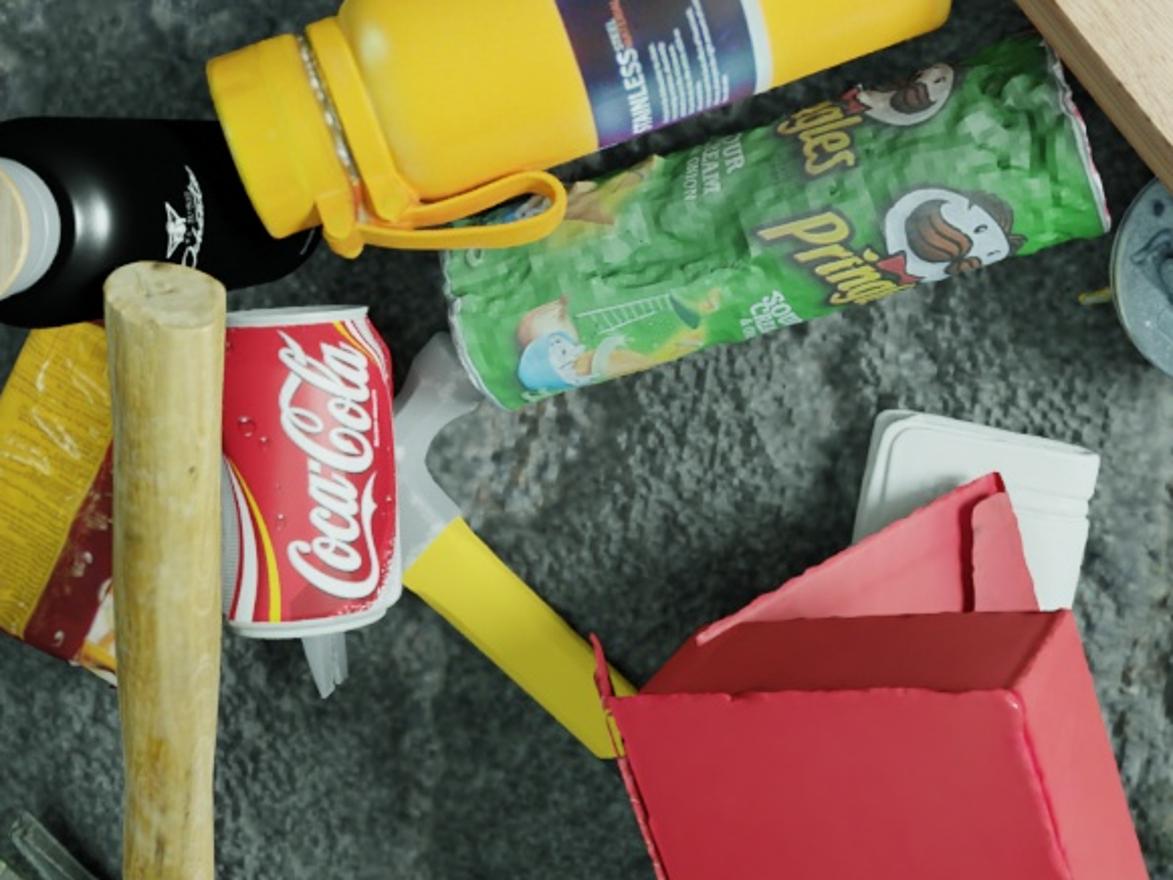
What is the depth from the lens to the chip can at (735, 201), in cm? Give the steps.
Edges: (448, 315), (1086, 129)
True size parallel to the image plane ~ 22.7 cm
Size in pixels = sqrt((1086 - 448)**2 + (315 - 129)**2) = 665 px
Focal length ~ 1850 px
Distance from the camera = focal length * true size / size in pixels = 1850 * 22.7 / 665 = 63.2 cm
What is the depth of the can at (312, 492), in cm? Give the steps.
Edges: (295, 310), (310, 637)
True size parallel to the image plane ~ 11.0 cm
Size in pixels = sqrt((310 - 295)**2 + (637 - 310)**2) = 327 px
Distance from the camera = focal length * true size / size in pixels = 1850 * 11.0 / 327 = 62.2 cm
